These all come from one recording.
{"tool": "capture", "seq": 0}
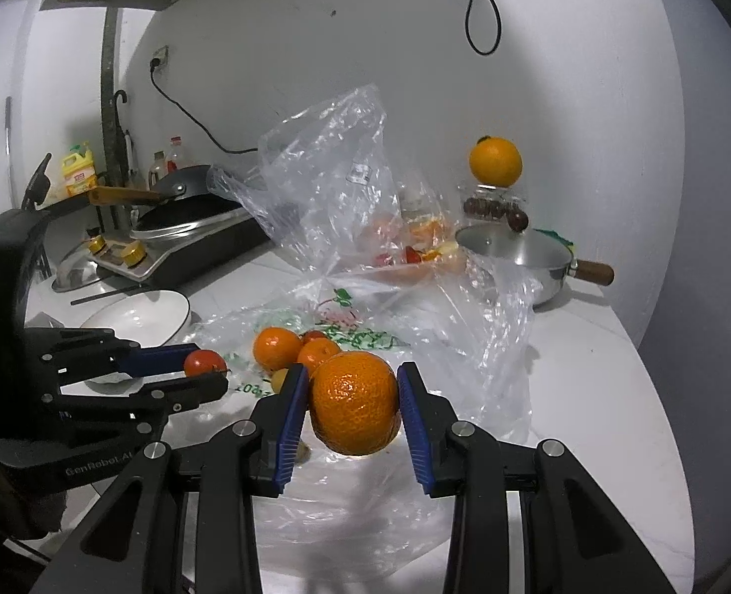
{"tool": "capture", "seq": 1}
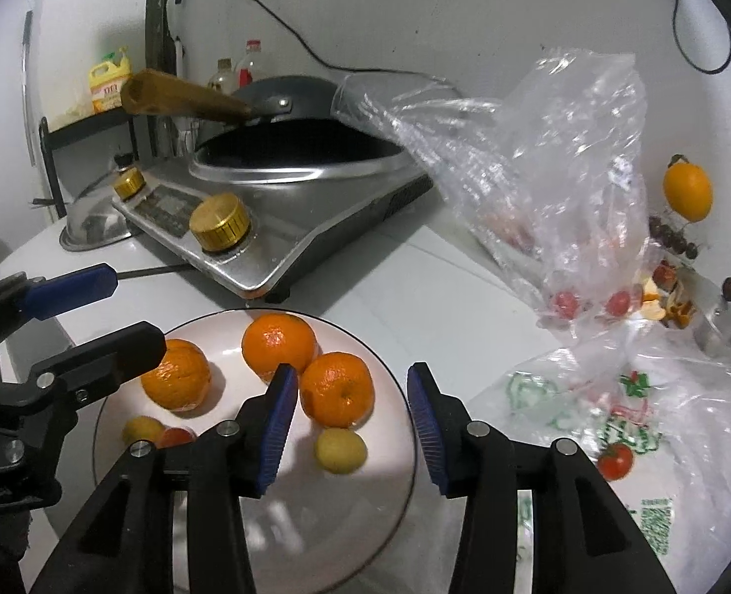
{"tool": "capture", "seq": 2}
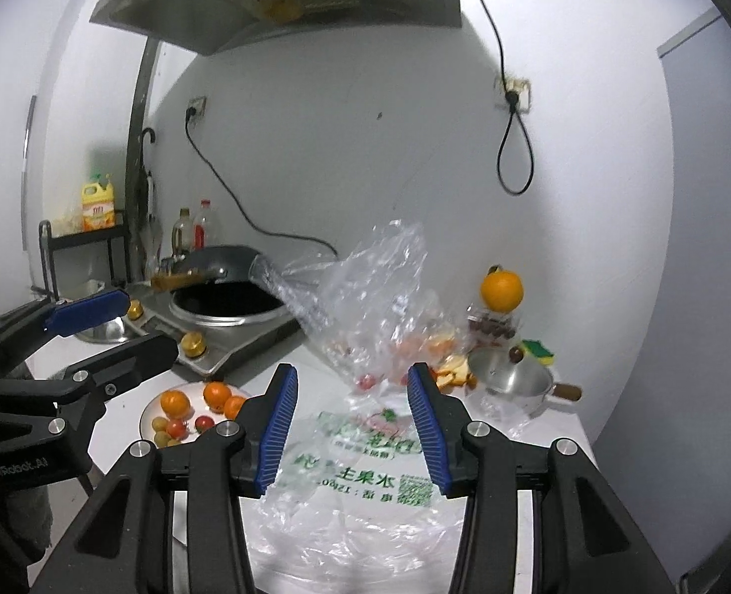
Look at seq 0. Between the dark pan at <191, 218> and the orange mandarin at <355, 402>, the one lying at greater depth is the dark pan.
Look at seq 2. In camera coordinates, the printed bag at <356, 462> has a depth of 0.36 meters.
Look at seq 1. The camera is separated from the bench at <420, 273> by 0.30 meters.
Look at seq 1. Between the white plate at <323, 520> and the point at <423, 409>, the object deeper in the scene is the white plate at <323, 520>.
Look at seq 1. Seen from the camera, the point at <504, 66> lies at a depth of 0.37 meters.
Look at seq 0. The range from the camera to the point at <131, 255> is 0.33 meters.
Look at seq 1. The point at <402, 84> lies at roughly 0.36 meters from the camera.
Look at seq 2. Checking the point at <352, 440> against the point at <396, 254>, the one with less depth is the point at <352, 440>.
